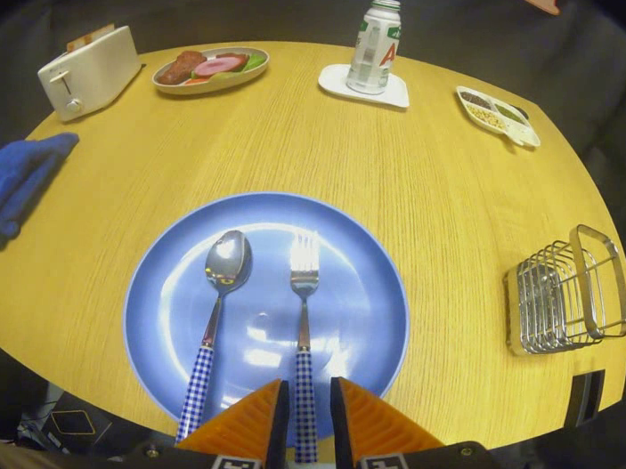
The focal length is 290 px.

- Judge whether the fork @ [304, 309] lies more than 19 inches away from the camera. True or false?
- False
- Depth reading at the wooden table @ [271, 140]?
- 13.1 inches
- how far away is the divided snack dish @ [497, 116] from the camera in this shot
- 15.6 inches
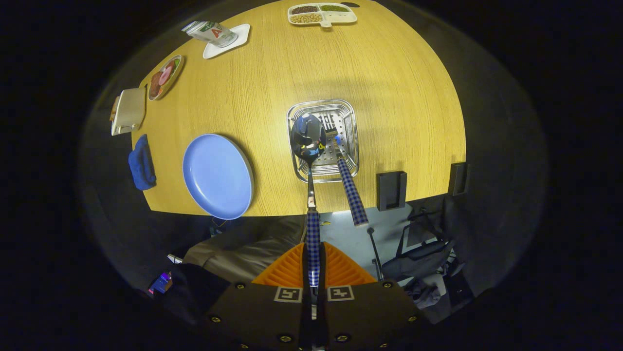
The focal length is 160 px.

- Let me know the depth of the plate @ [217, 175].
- 12.5 inches
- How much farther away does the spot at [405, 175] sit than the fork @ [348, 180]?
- 3.6 inches
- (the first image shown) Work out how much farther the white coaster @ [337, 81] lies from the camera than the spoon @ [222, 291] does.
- 7.9 inches
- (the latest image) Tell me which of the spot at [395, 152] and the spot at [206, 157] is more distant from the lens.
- The spot at [206, 157]
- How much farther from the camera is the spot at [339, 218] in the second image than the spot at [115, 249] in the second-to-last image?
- 35.8 inches
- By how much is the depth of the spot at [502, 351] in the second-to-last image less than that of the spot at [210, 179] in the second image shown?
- 4.6 inches
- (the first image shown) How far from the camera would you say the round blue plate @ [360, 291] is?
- 8.9 inches
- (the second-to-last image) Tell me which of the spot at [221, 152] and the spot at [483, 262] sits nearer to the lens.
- The spot at [483, 262]
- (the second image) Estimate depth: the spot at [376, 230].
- 46.4 inches
